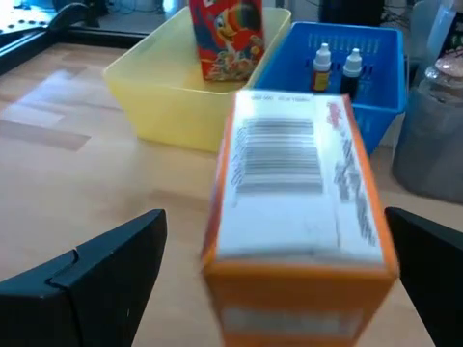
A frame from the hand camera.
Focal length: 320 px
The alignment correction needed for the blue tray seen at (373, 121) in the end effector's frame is 78 mm to the right and 8 mm up.
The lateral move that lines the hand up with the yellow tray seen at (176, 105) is 73 mm to the left.
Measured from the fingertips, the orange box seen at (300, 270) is 45 mm away.
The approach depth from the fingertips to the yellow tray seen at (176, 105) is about 157 mm.
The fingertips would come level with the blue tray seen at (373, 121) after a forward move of 136 mm.
